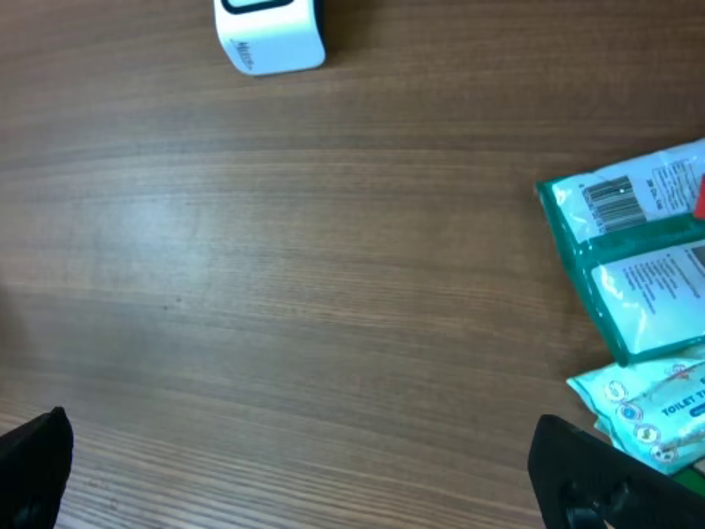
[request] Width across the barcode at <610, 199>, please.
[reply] 3.0 cm.
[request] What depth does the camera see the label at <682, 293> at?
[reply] 29.7 cm.
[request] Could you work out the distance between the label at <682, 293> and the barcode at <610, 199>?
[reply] 7.6 cm.
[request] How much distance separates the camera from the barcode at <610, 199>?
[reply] 33.0 cm.
